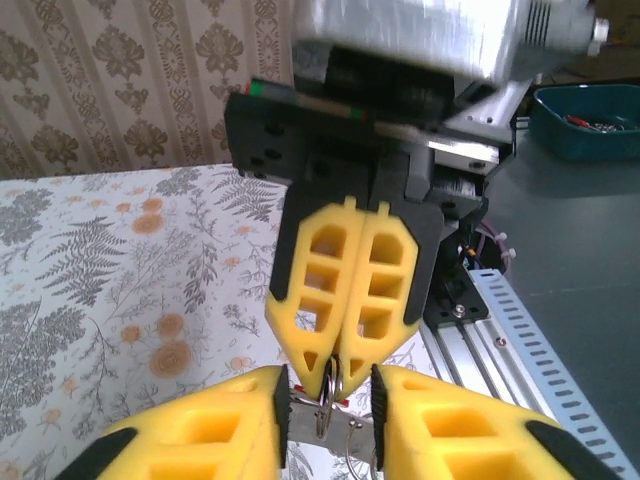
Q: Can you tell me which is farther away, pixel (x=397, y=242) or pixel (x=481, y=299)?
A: Pixel (x=481, y=299)
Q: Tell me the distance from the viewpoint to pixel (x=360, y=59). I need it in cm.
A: Approx. 9.2 cm
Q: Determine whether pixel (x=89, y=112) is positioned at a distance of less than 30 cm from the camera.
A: Nope
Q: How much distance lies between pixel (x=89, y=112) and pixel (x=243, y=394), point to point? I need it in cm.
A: Approx. 66.4 cm
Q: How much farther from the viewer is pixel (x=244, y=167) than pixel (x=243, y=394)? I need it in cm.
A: Approx. 8.0 cm
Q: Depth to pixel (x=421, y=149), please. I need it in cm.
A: Approx. 12.7 cm
